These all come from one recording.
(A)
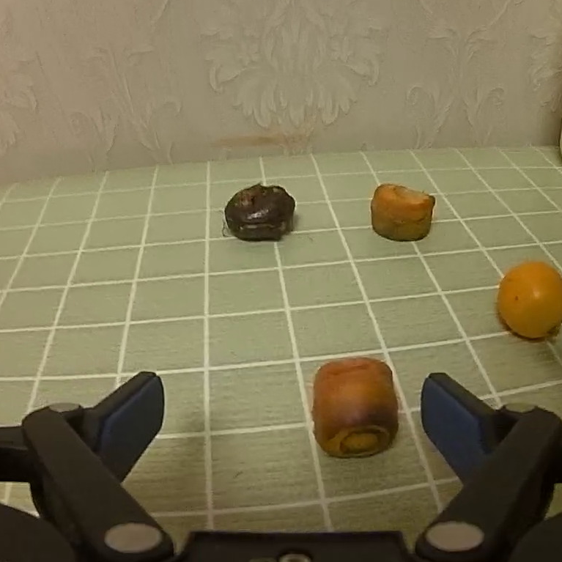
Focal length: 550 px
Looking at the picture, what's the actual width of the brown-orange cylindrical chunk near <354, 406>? 0.029 m.
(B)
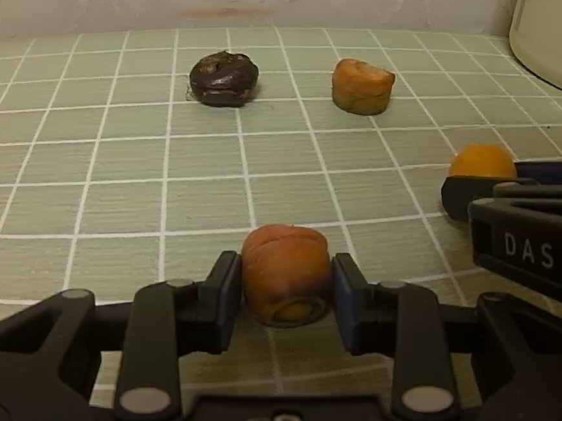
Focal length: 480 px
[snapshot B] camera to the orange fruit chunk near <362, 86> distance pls 0.267 m.
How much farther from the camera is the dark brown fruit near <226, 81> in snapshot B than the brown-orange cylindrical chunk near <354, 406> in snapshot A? 0.095 m.
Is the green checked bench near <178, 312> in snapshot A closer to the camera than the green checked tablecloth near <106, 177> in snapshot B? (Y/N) N.
